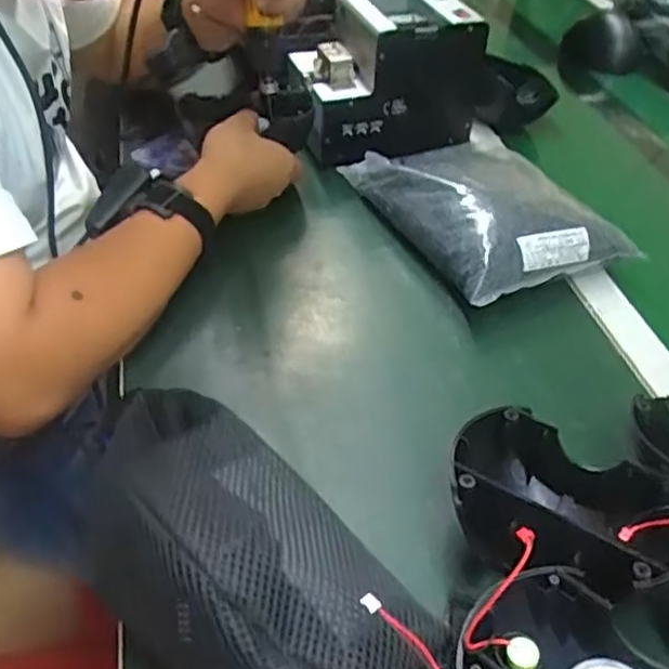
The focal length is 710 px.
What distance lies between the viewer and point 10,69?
562 millimetres

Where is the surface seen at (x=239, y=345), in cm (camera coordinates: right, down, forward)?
(-7.3, 0.9, 54.7)

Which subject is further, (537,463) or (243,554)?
(537,463)

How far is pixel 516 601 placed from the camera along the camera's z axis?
0.360 m

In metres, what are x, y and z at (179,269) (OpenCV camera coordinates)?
(-0.124, -0.053, 0.566)

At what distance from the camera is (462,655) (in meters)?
0.324

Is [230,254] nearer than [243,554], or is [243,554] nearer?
[243,554]

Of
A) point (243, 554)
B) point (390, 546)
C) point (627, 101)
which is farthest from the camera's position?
point (627, 101)

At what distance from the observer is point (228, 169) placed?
602 mm

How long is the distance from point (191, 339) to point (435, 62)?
392 millimetres

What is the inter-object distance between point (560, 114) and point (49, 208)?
0.896 m

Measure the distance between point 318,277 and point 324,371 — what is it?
0.407 feet

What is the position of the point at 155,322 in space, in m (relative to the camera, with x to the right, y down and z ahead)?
(-0.139, -0.010, 0.548)

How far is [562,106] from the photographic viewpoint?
1.189m

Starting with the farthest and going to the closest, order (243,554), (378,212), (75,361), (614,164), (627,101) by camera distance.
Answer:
(614,164) → (627,101) → (378,212) → (75,361) → (243,554)

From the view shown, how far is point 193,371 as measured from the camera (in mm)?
524

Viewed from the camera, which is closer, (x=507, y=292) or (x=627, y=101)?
(x=507, y=292)

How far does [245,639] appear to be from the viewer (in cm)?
29.3

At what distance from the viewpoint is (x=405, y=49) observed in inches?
27.60

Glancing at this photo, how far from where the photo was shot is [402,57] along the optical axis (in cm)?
70.7

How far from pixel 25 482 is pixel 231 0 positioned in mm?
523

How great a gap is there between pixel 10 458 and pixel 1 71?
341 millimetres

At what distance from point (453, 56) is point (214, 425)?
512mm
